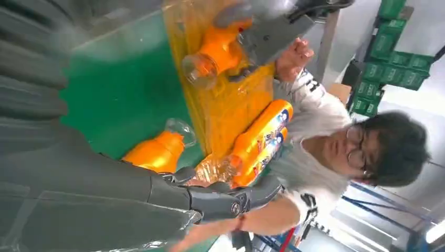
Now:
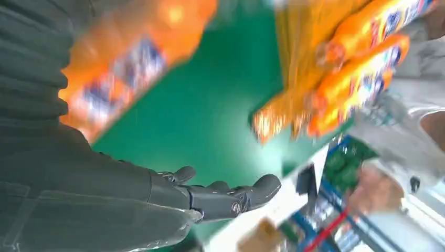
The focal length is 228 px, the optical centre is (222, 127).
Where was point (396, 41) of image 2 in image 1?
[283, 106]
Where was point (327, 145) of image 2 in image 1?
hidden
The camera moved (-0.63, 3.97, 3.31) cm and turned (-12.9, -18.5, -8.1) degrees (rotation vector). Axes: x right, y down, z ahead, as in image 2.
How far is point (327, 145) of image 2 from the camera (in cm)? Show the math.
Same point in image 1: hidden, so can't triangulate
Depth by eye ~ 92.5 cm
